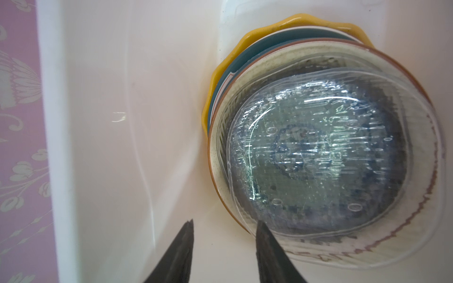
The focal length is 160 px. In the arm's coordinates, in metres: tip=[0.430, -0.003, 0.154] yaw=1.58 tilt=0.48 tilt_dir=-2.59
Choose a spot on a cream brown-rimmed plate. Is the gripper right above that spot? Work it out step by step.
Cream brown-rimmed plate: at (404, 230)
Spot straight below the gripper: (243, 186)
Error right in the image ≈ 0.128 m
Error up in the image ≈ -0.018 m
Image right, in the arm's axes = (cos(yaw), sin(yaw)) = (cos(1.58), sin(1.58)) = (-0.009, 1.000)
Image up, in the arm's axes = (-sin(yaw), cos(yaw)) = (-1.000, -0.009)
Move = error right × image right + error up × image up = 0.128 × (-0.009, 1.000) + (-0.018) × (-1.000, -0.009) = (0.017, 0.128) m
Goal = tip + move = (0.430, -0.003) + (0.017, 0.128) = (0.447, 0.125) m
Length of the move = √(0.017² + 0.128²) = 0.129 m
Lined up (within 0.02 m)? 0.129 ≥ 0.02, so no
